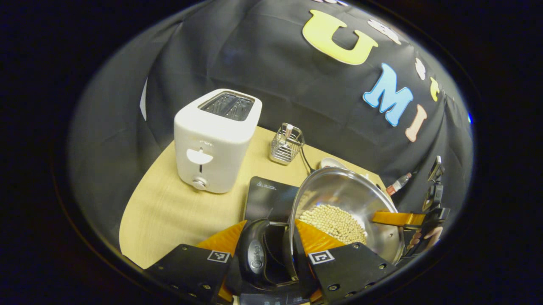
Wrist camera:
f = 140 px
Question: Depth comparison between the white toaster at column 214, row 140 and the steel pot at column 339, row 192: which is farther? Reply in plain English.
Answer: For the white toaster at column 214, row 140 versus the steel pot at column 339, row 192, the deeper object is the steel pot.

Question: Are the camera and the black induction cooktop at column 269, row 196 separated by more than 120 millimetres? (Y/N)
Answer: Y.

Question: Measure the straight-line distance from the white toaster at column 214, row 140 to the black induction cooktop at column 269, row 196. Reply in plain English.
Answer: Between the white toaster at column 214, row 140 and the black induction cooktop at column 269, row 196, the distance is 174 millimetres.

